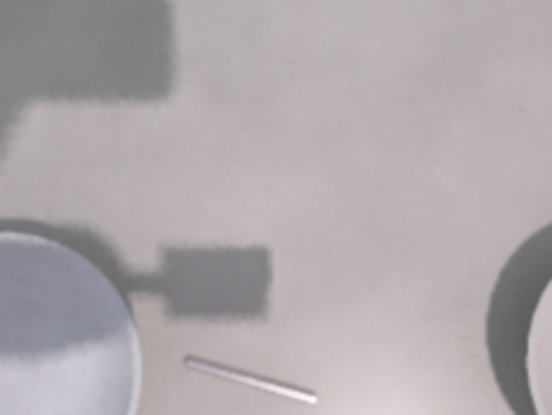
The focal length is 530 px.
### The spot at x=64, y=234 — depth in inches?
9.2 inches

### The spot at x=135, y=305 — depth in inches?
9.0 inches

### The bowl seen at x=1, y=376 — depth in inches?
8.6 inches

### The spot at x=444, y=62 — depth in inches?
9.9 inches

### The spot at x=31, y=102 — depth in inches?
9.6 inches

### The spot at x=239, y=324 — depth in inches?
9.0 inches

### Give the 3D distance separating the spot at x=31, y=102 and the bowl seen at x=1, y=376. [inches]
4.8 inches

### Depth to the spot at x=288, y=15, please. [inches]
10.0 inches

